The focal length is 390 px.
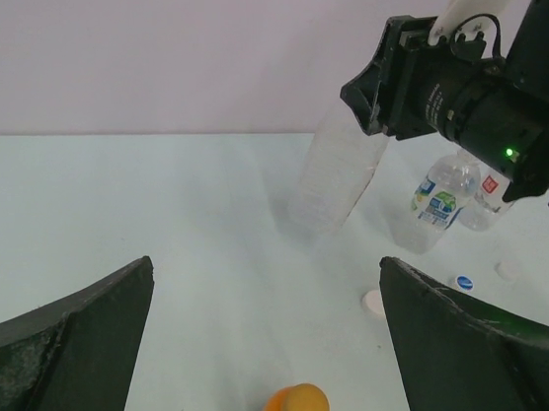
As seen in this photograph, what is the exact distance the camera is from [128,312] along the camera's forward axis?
121 mm

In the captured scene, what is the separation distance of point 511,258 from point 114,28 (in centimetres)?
73.3

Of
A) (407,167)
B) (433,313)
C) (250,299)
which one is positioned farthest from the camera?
(407,167)

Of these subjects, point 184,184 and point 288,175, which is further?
point 288,175

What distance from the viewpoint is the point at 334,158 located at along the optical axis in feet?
1.443

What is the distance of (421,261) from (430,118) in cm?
35.7

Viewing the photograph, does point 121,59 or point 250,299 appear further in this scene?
point 121,59

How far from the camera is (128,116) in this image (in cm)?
68.0

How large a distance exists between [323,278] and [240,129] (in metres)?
0.349

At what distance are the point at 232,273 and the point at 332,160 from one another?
0.708 feet

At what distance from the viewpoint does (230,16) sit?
1.961ft

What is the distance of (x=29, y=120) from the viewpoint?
25.30 inches

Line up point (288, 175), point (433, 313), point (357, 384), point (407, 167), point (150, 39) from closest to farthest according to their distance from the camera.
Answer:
point (433, 313) → point (357, 384) → point (150, 39) → point (288, 175) → point (407, 167)

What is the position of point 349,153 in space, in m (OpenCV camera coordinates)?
(0.082, -0.057, 0.426)

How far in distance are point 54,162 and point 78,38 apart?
197 mm

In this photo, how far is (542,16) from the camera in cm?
21.5

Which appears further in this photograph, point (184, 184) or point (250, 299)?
point (184, 184)

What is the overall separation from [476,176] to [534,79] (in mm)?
323

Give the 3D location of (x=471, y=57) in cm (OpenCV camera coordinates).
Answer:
(15.5, -11.6, 30.7)

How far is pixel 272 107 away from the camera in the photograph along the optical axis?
2.414 ft

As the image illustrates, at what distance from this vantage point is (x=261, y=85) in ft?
2.283

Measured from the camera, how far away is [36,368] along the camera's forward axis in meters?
0.074

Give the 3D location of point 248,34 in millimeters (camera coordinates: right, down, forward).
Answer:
(-42, -274, 624)
